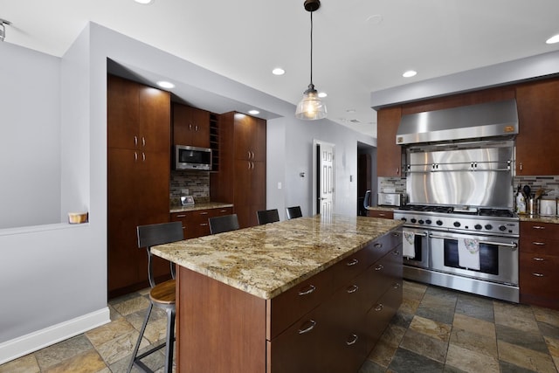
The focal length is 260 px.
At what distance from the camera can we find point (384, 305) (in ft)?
6.96

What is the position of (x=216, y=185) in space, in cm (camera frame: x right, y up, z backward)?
(-113, 2, -458)

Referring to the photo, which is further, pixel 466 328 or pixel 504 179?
pixel 504 179

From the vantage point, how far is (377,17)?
7.30 ft

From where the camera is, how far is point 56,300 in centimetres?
214

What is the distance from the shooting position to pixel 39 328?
2.06m

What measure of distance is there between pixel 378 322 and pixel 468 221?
192cm

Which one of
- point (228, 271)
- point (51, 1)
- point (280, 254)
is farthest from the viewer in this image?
point (51, 1)

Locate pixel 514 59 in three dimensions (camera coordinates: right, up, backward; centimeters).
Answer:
(274, 148, -300)

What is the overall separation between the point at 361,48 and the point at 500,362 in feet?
9.84

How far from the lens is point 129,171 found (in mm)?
2934

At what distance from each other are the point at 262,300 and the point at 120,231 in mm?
2540

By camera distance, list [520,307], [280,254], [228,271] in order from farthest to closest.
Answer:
[520,307] → [280,254] → [228,271]

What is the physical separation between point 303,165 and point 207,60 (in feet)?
8.70

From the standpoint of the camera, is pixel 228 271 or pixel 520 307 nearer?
pixel 228 271

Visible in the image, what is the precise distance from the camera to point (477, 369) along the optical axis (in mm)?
1801

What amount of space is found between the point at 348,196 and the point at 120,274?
17.5 ft

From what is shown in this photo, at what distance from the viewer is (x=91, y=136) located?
2.36m

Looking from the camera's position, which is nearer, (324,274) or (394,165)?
(324,274)

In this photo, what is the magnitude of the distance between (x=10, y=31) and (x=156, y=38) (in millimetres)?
1298

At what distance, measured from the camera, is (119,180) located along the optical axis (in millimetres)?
2852

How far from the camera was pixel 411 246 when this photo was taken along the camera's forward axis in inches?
134

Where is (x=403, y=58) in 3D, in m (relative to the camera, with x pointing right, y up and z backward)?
(1.43, 1.48, -2.96)
